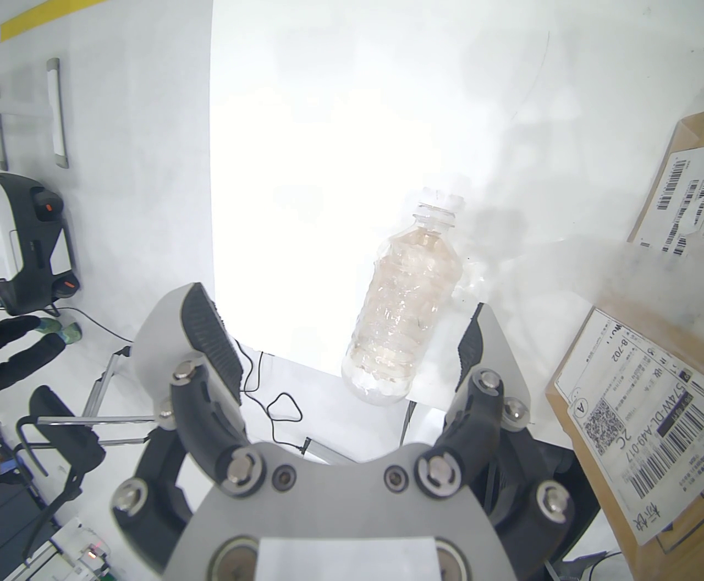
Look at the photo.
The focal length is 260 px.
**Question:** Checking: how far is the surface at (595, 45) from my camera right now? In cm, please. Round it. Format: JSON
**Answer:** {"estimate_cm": 15}

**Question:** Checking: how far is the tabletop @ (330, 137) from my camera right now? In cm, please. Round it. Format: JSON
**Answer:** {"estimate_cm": 23}

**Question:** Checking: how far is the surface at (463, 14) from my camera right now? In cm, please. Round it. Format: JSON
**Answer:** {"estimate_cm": 17}

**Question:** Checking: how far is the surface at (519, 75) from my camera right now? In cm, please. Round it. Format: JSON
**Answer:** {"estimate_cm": 17}

